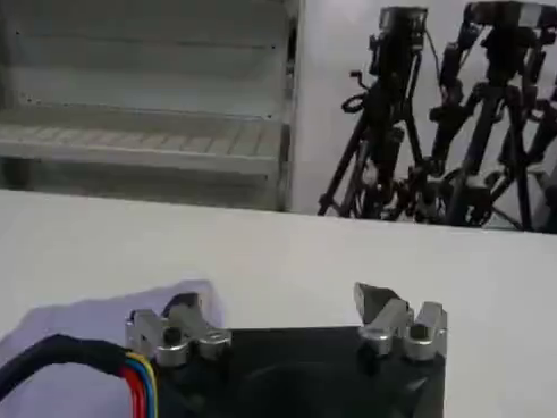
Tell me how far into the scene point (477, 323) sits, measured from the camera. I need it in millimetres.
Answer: 322mm.
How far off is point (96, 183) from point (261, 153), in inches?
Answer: Just about 27.6in.
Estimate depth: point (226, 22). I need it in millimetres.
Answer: Point (226, 22) sits about 1085mm away.
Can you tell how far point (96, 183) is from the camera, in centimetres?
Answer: It's 127.1cm away.
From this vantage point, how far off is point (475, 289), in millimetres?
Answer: Depth: 365mm.
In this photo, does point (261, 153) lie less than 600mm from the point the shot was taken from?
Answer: no
